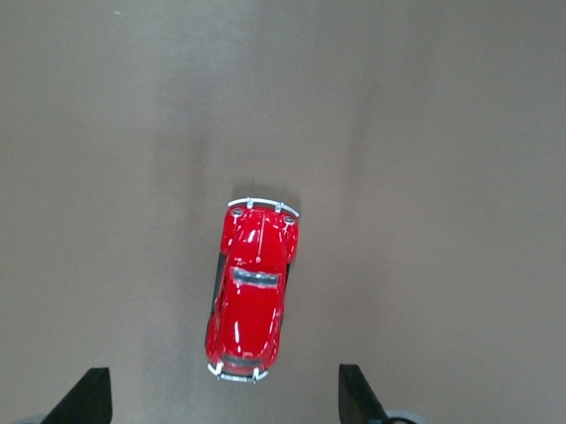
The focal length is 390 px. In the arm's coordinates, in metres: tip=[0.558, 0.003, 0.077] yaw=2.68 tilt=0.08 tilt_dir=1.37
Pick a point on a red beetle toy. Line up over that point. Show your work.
Red beetle toy: at (250, 291)
Going straight down, the gripper lands at: (231, 320)
Error right in the picture: about 0.012 m
Error up in the picture: about 0.017 m
Picture right, in the arm's axes = (cos(yaw), sin(yaw)) = (cos(2.68), sin(2.68)) = (-0.895, 0.445)
Picture up, in the arm's axes = (-sin(yaw), cos(yaw)) = (-0.445, -0.895)
Move = error right * picture right + error up * picture up = 0.012 * (-0.895, 0.445) + 0.017 * (-0.445, -0.895) = (-0.018, -0.010) m
Target = tip + move = (0.558, 0.003) + (-0.018, -0.010) = (0.540, -0.007) m
Distance to move = sqrt((-0.018)^2 + (-0.010)^2) = 0.021 m
Already lined up (within 0.02 m)? 0.021 >= 0.02, so no
